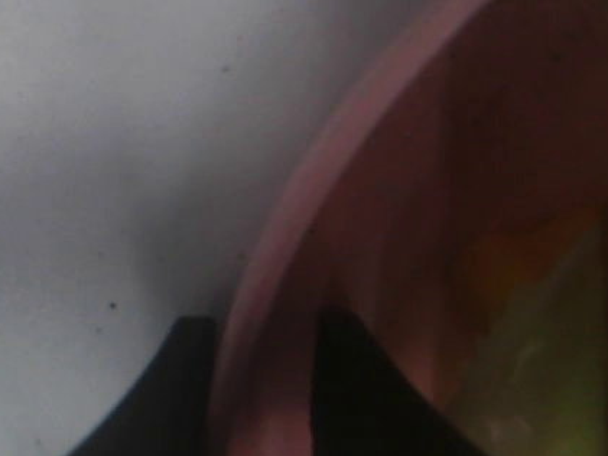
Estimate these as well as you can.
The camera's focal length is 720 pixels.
- In this picture, how far from the camera is the point at (400, 171)?
Options: 10.8 cm | 2.5 cm | 5.2 cm
- 10.8 cm
- Along the viewing direction, how far away is the round pink plate at (376, 165)?
Options: 20.0 cm | 10.7 cm
- 10.7 cm
- the depth at the point at (117, 321)?
Options: 5.5 cm | 2.6 cm | 11.7 cm
- 11.7 cm
- Where along the depth axis is the sandwich at (549, 396), counting from the camera?
Options: 10.8 cm | 7.0 cm
- 10.8 cm
- Depth of the point at (59, 159) from the viewer?
Options: 19.7 cm | 10.5 cm
- 10.5 cm
- Estimate the distance from the camera to the point at (298, 85).
Options: 10.6 cm | 15.4 cm | 7.2 cm | 22.6 cm
- 10.6 cm
